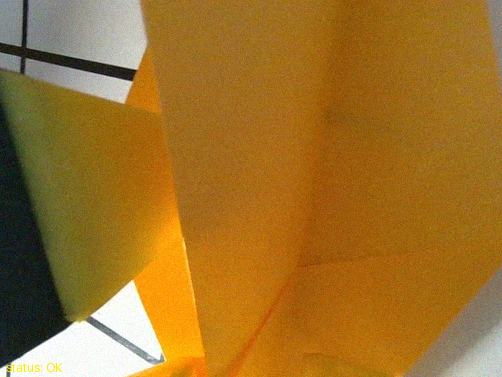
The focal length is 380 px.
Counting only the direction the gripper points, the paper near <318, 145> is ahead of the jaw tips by 1.1 in.
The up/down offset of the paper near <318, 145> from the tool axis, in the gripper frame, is 2.0 in up.
